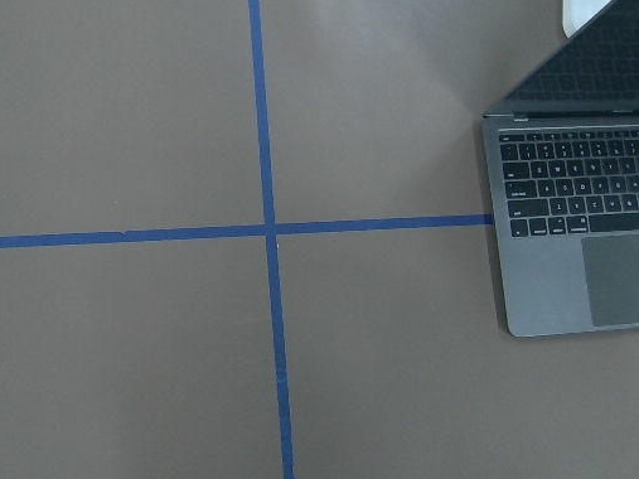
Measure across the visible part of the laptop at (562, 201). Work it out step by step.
Real size ≈ 25.8 cm
Endpoints: (562, 48), (562, 333)
Size in the image = 333 − 48 = 285 px
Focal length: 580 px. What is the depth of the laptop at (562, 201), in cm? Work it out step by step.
Depth = focal length × real size ÷ size in the image = 580 × 25.8 ÷ 285 = 52.5 cm
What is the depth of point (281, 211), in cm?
54.1
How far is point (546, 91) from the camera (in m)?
0.524
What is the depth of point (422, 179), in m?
0.559
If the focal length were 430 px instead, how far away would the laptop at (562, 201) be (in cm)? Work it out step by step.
Depth = focal length × real size ÷ size in the image = 430 × 25.8 ÷ 285 = 38.9 cm
